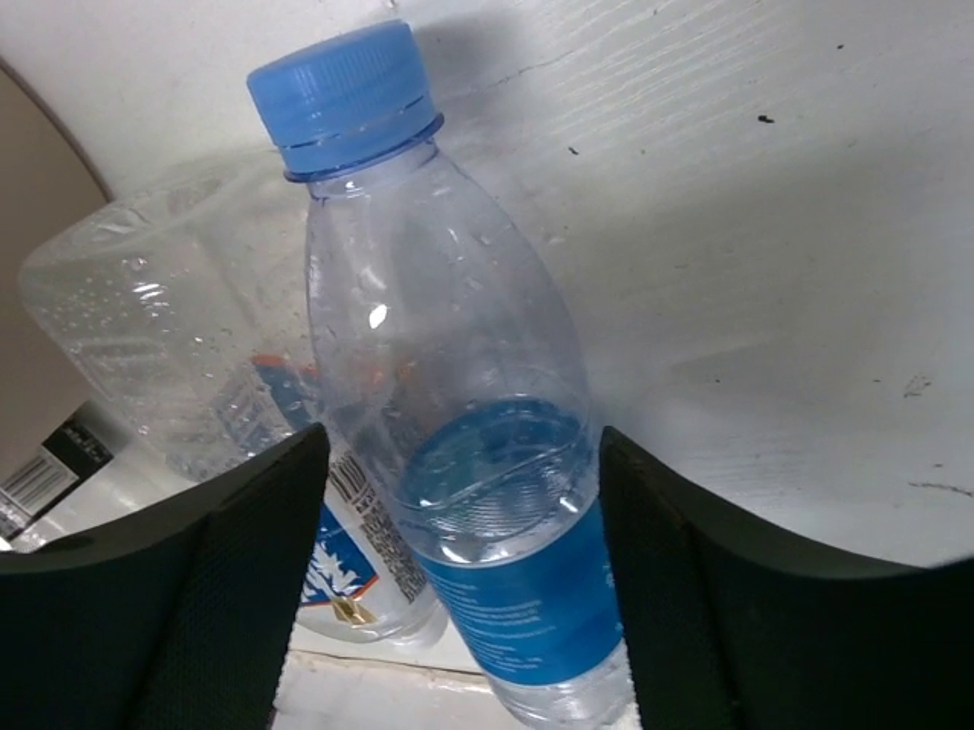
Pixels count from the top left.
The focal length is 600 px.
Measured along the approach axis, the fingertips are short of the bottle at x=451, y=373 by 0.8 cm.
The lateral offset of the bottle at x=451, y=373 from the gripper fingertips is 0.2 cm left.
